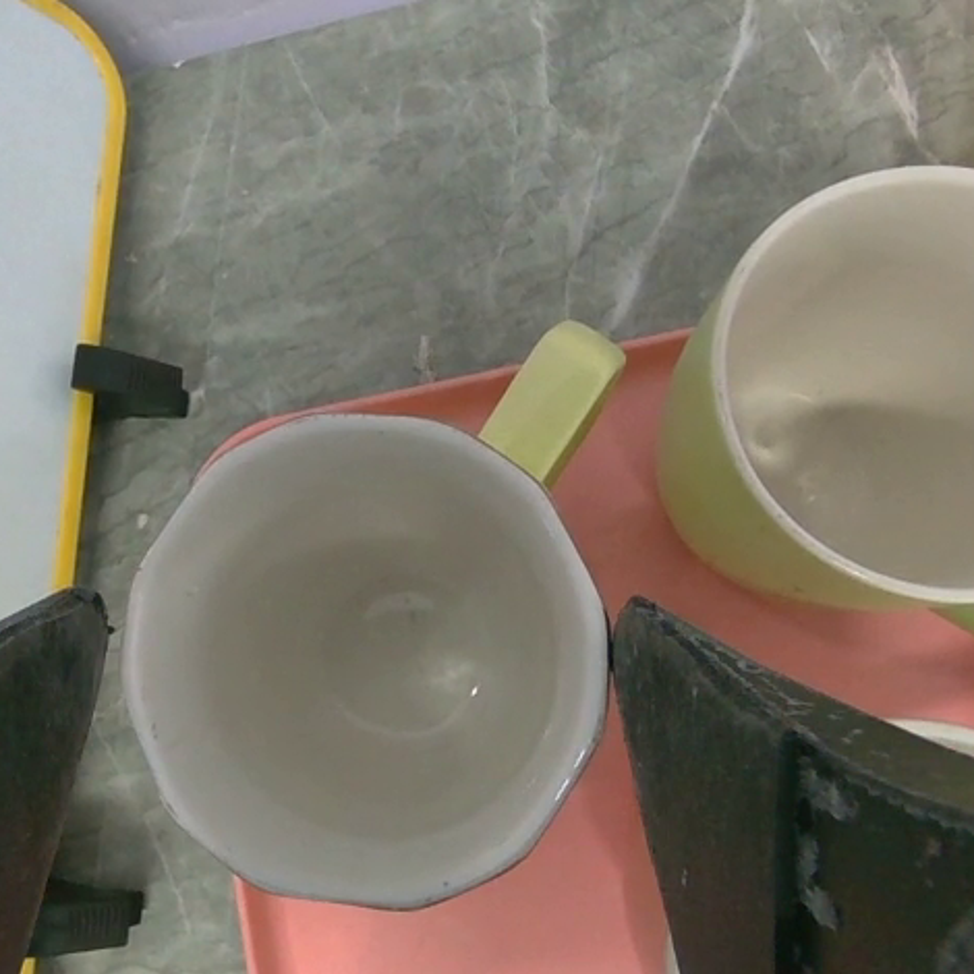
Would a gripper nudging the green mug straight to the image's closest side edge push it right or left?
right

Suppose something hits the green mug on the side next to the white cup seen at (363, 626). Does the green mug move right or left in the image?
right

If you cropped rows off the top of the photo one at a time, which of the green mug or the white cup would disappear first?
the green mug

